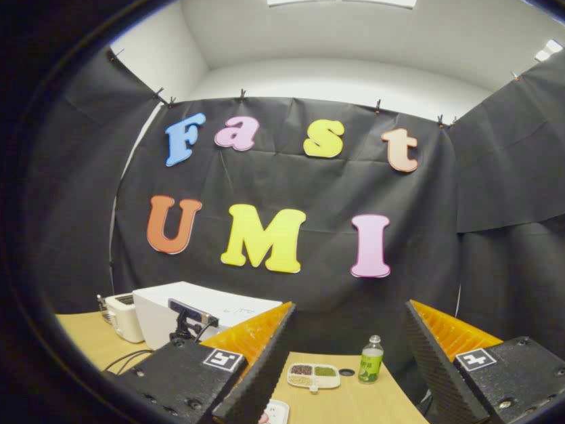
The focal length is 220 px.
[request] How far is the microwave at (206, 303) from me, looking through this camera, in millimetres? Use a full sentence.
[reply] Seen from the camera, the microwave at (206, 303) lies at a depth of 581 millimeters.
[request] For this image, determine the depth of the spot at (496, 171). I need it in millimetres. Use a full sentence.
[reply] The z-distance from the camera to the spot at (496, 171) is 505 millimeters.
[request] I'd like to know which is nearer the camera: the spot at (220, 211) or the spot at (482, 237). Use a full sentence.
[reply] In the depth comparison of the spot at (220, 211) and the spot at (482, 237), the closer one is the spot at (482, 237).
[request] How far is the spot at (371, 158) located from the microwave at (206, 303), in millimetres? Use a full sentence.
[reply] Taking depth into account, the spot at (371, 158) and the microwave at (206, 303) are 924 millimeters apart.
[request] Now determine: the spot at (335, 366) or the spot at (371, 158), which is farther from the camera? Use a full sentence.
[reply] Depth comparison of the spot at (335, 366) and the spot at (371, 158): the farther is the spot at (371, 158).
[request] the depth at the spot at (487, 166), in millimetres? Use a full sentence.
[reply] The spot at (487, 166) is at a depth of 563 millimeters.
